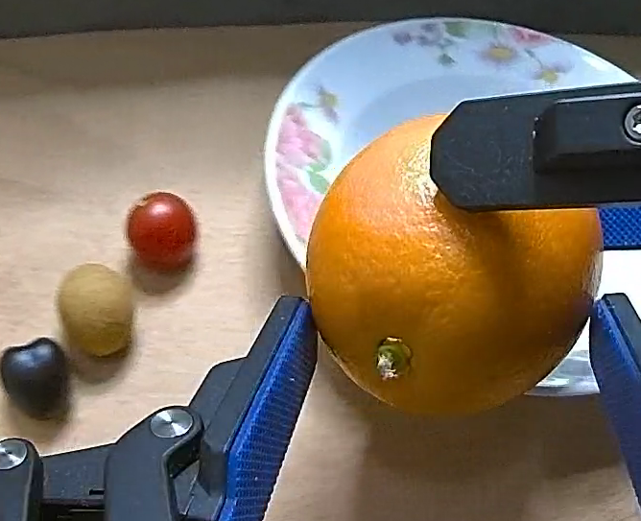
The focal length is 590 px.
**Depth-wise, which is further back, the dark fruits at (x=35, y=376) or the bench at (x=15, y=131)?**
The bench.

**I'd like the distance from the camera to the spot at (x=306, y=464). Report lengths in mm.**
Approx. 164 mm.

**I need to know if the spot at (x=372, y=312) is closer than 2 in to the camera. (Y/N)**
N.

